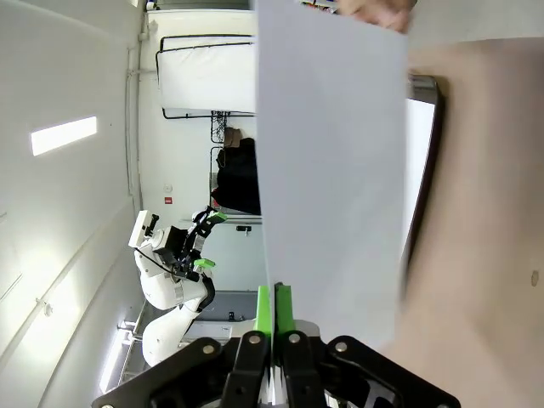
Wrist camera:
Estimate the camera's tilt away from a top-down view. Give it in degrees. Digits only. 82
